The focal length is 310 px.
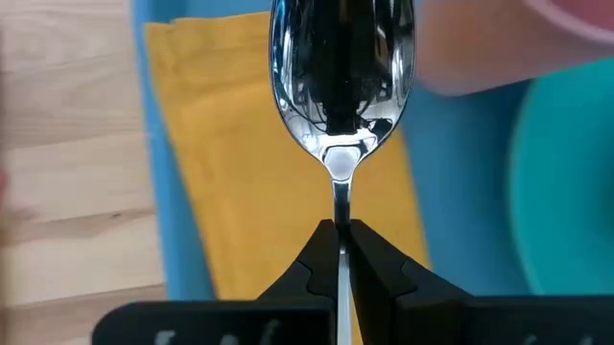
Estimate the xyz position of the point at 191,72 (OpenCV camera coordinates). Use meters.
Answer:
(-0.063, -0.055, 0.164)

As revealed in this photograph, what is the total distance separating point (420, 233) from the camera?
0.17 meters

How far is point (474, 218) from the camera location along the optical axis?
0.574 ft

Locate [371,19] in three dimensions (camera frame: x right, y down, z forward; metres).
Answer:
(0.018, -0.046, 0.090)

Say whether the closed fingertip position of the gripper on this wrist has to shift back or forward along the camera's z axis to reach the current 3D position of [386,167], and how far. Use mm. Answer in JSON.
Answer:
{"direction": "forward", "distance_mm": 66}

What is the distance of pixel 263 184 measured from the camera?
17.6 cm

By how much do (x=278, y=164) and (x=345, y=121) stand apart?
0.273 feet

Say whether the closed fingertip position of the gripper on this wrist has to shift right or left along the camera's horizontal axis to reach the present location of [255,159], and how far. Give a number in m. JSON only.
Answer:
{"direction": "left", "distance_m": 0.040}

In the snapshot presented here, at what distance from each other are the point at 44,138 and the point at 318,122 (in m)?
0.19

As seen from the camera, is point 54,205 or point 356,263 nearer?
point 356,263

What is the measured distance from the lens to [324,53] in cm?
9.2

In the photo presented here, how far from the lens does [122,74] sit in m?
0.18

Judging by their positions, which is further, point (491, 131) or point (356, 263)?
point (491, 131)

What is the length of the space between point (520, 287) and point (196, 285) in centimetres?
18.4

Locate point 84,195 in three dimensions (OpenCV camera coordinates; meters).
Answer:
(-0.136, 0.011, 0.187)

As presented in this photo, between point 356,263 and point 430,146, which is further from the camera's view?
point 430,146

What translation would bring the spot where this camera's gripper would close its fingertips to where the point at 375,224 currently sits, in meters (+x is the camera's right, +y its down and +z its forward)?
(0.027, 0.008, 0.064)

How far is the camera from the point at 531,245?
0.15 m

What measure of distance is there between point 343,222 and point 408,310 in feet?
0.16

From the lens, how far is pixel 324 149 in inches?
3.93

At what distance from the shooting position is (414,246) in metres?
0.17

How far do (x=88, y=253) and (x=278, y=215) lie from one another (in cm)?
12.0

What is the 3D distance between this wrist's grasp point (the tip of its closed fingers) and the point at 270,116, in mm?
88

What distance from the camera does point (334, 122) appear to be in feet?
0.32

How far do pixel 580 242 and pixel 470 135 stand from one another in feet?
0.26
